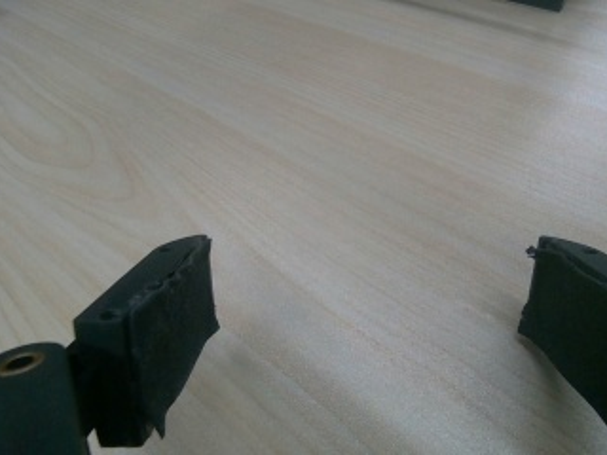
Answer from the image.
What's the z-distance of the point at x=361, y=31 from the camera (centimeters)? It's about 19.9 centimeters away.
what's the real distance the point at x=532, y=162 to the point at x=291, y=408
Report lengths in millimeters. Around 109 millimeters, point to point.
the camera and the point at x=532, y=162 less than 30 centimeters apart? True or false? true
